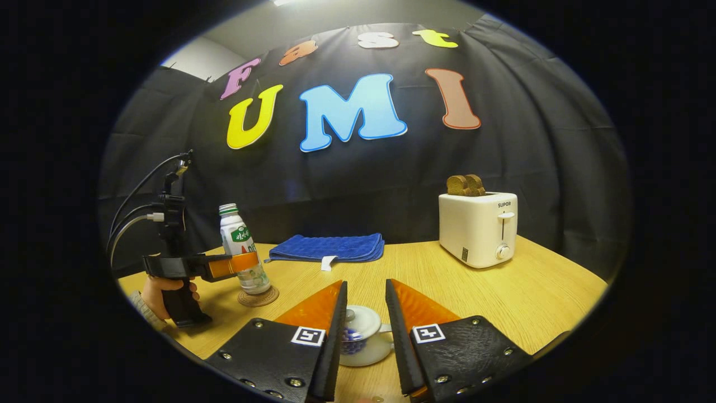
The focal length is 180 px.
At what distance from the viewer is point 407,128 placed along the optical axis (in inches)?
20.18

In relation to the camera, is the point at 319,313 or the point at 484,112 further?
the point at 484,112

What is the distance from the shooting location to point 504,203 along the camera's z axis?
9.40 inches

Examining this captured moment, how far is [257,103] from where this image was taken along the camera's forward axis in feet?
1.692

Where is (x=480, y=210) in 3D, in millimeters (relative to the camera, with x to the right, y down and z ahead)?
(210, 9, 259)

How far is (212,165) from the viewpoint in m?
0.545

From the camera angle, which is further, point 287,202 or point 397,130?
point 287,202

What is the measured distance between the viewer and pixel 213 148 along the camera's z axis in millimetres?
531

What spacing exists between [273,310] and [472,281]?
335 millimetres

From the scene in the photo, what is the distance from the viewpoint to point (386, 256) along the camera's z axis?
463 millimetres

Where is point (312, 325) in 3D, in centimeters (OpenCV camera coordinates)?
(-2.5, 7.2, 7.3)

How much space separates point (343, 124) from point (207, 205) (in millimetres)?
702

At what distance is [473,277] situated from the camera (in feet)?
0.814

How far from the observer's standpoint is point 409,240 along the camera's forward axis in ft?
1.880

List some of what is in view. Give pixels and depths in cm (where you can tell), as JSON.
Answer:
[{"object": "folded blue cloth", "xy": [330, 247], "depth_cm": 51.4}, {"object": "small white teapot", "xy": [363, 350]}, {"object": "white toaster", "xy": [478, 226], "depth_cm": 26.4}, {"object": "wooden table", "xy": [503, 296]}, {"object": "lid", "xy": [363, 322]}]

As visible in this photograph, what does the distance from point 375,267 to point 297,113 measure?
0.600 m

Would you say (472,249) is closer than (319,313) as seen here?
No

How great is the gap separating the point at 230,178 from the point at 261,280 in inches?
21.15
